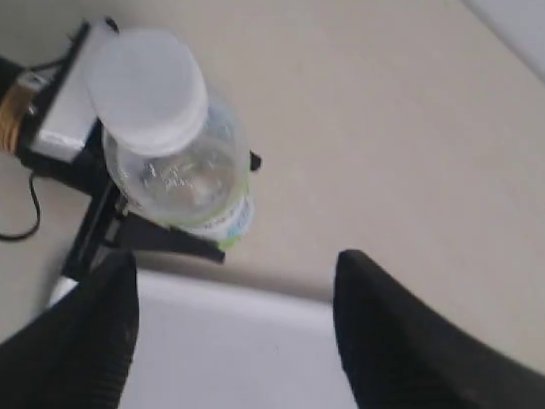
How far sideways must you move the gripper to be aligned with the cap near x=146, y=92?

About 0.029m to the left, I think.

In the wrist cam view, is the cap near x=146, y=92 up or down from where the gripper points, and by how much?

I'd say 0.035m up.

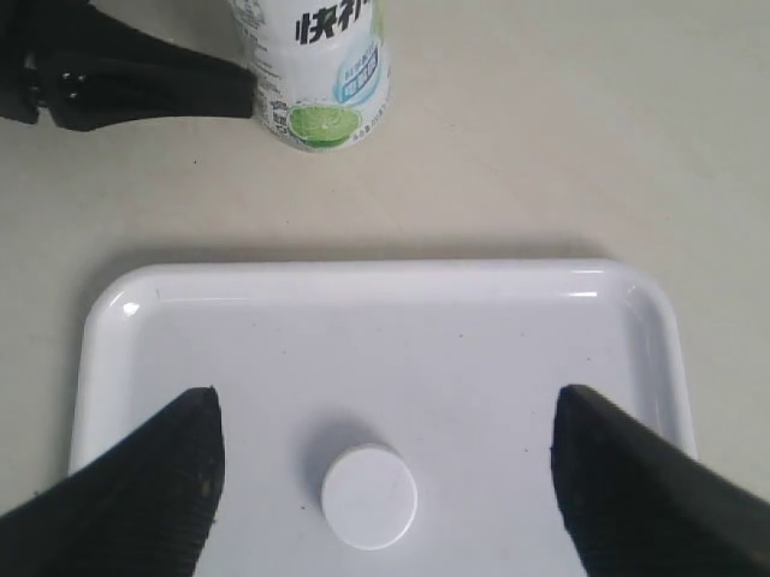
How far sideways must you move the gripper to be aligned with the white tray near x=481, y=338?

About 0.046m to the right, I think.

